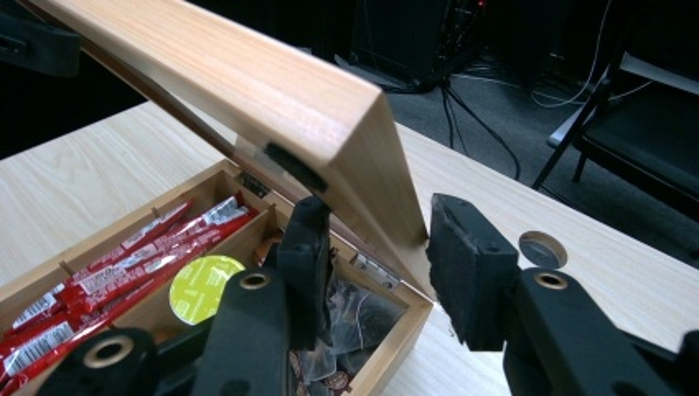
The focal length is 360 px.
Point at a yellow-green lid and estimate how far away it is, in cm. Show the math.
Location: (200, 281)
Opposite edges: (179, 318), (220, 256)
Apparent size = sqrt((220 - 179)^2 + (318 - 256)^2) = 74 px
True size: about 4.9 cm
Depth = focal length * true size / apparent size = 360 * 4.9 / 74 = 23.8 cm
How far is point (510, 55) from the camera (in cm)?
175.3
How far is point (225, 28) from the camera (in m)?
0.06
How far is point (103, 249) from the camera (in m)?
0.27
